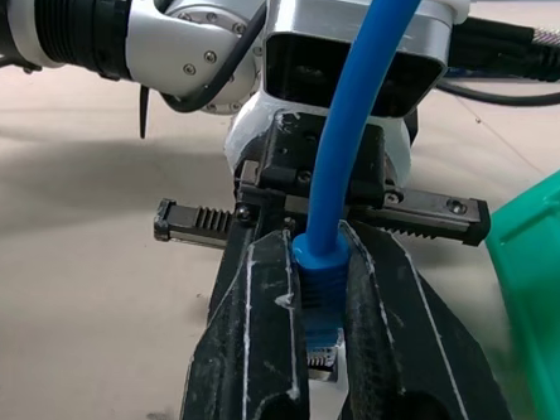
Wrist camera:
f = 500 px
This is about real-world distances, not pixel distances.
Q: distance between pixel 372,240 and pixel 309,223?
roughly 1.1 cm

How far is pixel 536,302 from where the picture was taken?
16.3 cm from the camera.

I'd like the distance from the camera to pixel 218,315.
I'd say 7.1 cm.

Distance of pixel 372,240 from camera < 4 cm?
no

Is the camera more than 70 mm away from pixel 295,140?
yes

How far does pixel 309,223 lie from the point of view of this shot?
It's 8.4 cm away.

